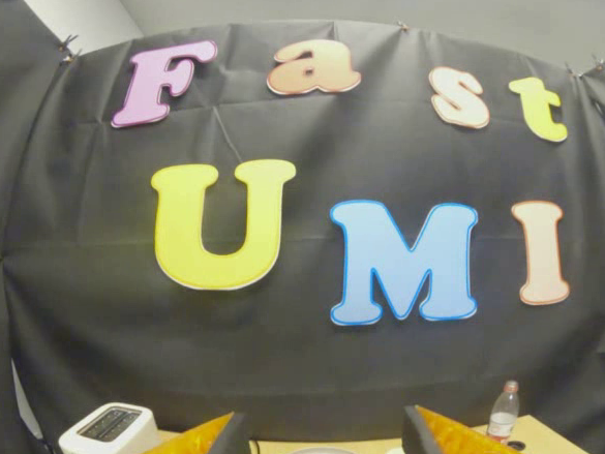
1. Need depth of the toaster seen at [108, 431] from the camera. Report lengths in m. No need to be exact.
Its depth is about 0.43 m.
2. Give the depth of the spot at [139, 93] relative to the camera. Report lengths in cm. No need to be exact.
Around 83 cm.
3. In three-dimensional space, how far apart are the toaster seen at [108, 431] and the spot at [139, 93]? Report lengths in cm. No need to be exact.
roughly 100 cm
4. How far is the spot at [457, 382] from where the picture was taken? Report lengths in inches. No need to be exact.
26 in.
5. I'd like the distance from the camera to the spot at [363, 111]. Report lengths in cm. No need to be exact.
It's 82 cm away.
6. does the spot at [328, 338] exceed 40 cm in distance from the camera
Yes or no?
yes
